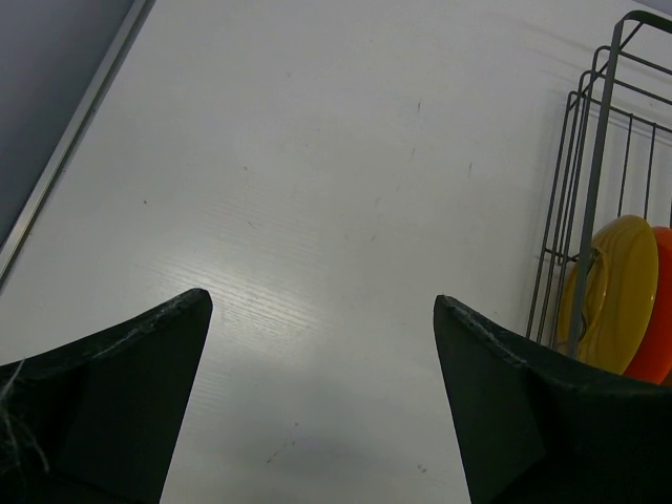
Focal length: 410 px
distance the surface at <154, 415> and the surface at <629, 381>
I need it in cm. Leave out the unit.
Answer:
10.9
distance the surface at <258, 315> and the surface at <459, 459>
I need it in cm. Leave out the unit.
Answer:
22.2
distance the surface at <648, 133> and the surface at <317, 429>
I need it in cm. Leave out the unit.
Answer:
49.4
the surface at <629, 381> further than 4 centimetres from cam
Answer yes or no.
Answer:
yes
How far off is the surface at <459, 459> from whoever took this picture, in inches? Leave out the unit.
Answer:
14.5
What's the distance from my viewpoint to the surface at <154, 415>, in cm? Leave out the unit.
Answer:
10.8
